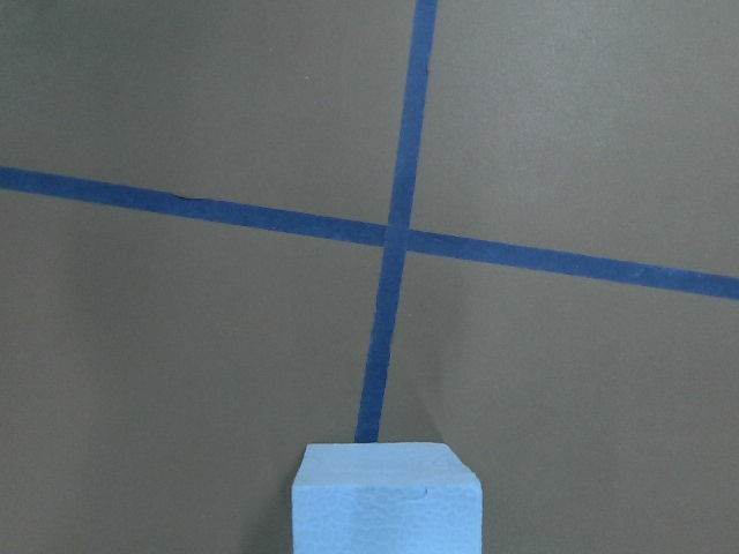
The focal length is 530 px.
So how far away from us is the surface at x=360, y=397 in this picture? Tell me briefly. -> Somewhere near 229 mm.
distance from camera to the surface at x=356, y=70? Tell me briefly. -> Estimated at 244 mm.
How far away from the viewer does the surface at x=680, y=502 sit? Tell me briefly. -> Roughly 228 mm.
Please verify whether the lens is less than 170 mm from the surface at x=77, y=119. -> No.
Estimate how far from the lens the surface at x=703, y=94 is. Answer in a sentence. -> It's about 247 mm away.
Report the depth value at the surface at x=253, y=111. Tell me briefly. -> Depth: 241 mm.
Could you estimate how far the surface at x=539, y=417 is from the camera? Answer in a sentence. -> That's 230 mm.
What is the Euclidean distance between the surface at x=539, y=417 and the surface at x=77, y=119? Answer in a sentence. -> The distance is about 244 mm.
